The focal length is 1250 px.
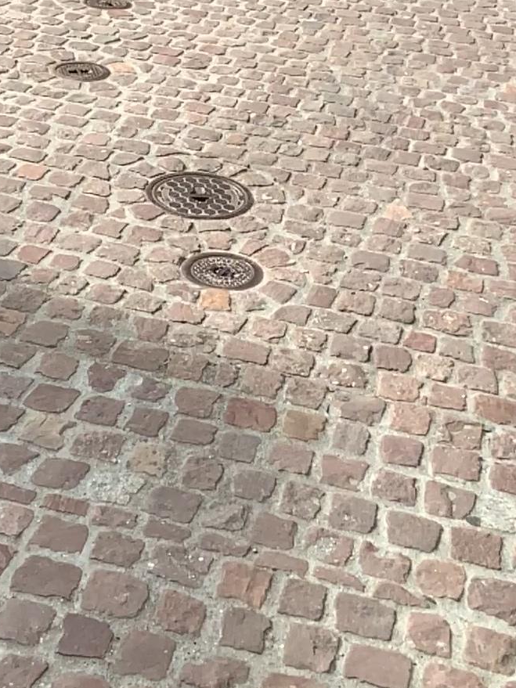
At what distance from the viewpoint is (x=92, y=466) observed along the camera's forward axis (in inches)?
94.8

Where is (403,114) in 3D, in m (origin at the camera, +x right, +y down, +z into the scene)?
(0.49, -0.77, 4.15)

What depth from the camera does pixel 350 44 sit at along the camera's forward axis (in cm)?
474

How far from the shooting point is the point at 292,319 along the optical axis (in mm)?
2940

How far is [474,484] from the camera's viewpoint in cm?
248

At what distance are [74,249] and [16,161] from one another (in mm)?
529

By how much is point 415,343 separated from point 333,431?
1.39 ft

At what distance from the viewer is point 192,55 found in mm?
4427

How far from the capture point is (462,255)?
3.30 meters

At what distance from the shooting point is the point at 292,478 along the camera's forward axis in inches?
96.1

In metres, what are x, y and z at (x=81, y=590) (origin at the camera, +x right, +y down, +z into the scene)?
(-0.30, 0.41, 2.11)

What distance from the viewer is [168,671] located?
198 centimetres

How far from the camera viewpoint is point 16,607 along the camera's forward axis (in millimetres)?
2051

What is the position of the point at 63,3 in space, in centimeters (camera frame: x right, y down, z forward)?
(-77, -134, 481)
